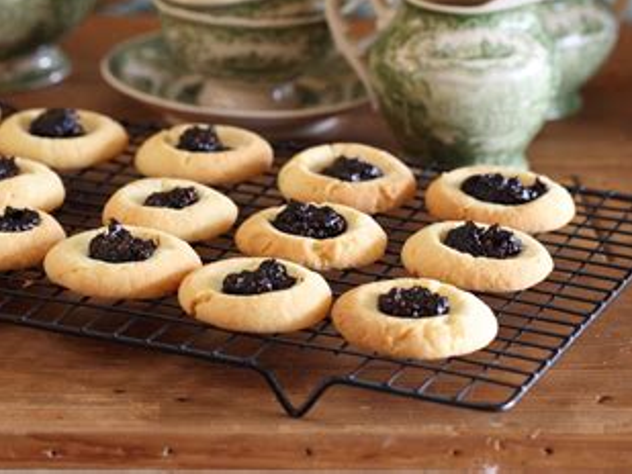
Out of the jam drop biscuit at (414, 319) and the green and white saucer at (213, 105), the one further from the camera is the green and white saucer.
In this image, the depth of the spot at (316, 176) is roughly 1.28 m.
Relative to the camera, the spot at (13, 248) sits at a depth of 1.22 m.
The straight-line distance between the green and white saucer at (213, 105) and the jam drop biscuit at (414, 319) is 0.31 m.
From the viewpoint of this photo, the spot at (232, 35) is 1.41 m away.
